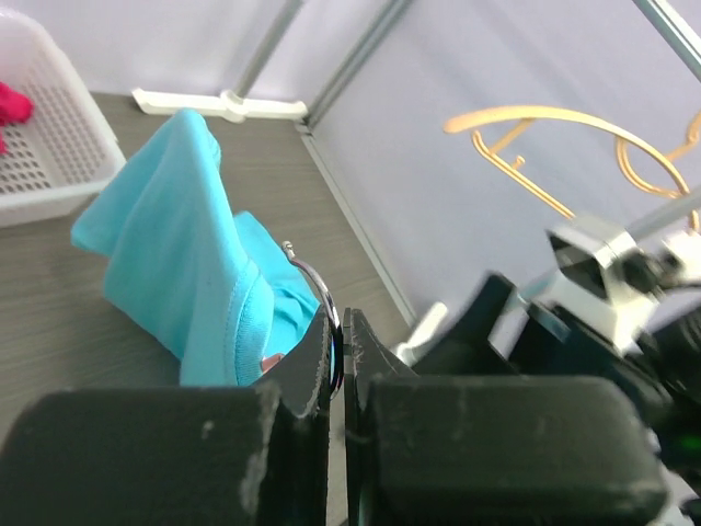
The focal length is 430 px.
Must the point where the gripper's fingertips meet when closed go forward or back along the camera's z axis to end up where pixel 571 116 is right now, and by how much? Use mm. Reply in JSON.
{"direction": "forward", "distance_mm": 253}

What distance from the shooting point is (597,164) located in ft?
2.140

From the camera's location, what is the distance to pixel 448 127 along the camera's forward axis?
0.423 meters

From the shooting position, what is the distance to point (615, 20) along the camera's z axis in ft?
1.989

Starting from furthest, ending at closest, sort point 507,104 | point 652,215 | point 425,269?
point 425,269 → point 507,104 → point 652,215

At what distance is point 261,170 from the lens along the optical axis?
78.7cm

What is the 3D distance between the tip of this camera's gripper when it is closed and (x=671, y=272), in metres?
0.186

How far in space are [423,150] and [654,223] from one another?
0.457 meters

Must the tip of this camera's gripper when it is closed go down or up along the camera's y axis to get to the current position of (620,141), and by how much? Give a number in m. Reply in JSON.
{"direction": "up", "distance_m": 0.141}

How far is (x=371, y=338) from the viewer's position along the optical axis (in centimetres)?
11.7

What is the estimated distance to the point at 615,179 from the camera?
64.1 cm

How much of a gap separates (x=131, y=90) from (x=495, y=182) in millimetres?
628

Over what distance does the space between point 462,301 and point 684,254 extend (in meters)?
0.629

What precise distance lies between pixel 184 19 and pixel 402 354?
2.016 feet

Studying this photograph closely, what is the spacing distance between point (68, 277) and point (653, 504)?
0.574 metres

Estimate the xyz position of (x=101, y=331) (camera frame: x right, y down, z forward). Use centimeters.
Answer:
(-28.2, 7.5, 48.0)

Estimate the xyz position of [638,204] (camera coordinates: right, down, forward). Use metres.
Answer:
(0.421, -0.089, 0.624)

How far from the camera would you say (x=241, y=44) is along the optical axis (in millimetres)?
723

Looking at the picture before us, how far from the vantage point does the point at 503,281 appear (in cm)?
29.0

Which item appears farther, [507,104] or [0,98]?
[507,104]

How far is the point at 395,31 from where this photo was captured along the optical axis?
0.829 meters

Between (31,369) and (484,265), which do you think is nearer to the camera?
(31,369)

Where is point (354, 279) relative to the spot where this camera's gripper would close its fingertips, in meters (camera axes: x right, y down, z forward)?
(0.008, 0.009, 0.639)

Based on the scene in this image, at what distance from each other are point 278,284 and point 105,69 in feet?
1.341

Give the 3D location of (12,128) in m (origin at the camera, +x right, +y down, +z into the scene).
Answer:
(-0.426, -0.171, 0.533)

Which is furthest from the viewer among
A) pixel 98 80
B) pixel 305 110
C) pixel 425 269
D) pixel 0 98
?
pixel 305 110

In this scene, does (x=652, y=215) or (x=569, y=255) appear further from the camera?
(x=652, y=215)
